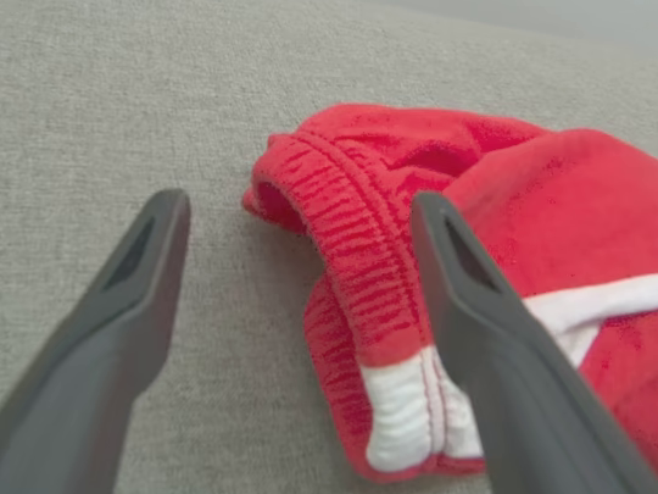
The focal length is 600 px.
(1) Determine the distance from the spot at pixel [600, 416] to the garment at [347, 234]. [cm] Round it. Number only.
Solution: 7
(2) Range to the garment at [347, 234]? [cm] Round it. Number only.
Solution: 13
(3) i need the depth for the spot at pixel [219, 14]
[cm] Round it. Number only.
Solution: 30
